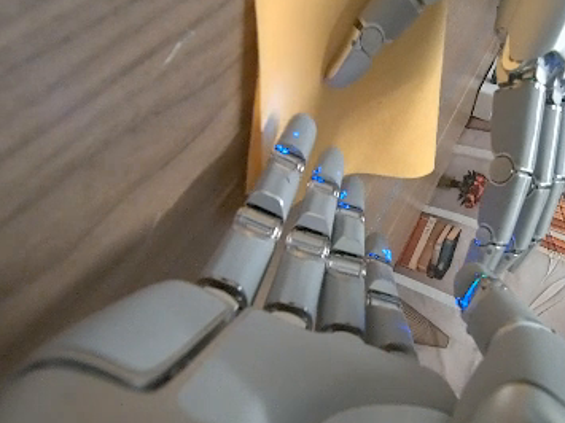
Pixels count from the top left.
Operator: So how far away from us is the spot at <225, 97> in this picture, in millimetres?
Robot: ~157 mm
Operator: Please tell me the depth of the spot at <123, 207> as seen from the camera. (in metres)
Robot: ~0.14 m
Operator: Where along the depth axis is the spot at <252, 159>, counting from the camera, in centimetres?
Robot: ~18 cm
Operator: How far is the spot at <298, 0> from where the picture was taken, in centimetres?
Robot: ~17 cm
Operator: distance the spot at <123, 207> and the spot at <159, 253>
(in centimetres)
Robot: ~3 cm
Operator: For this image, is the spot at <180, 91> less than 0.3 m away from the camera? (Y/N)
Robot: Y
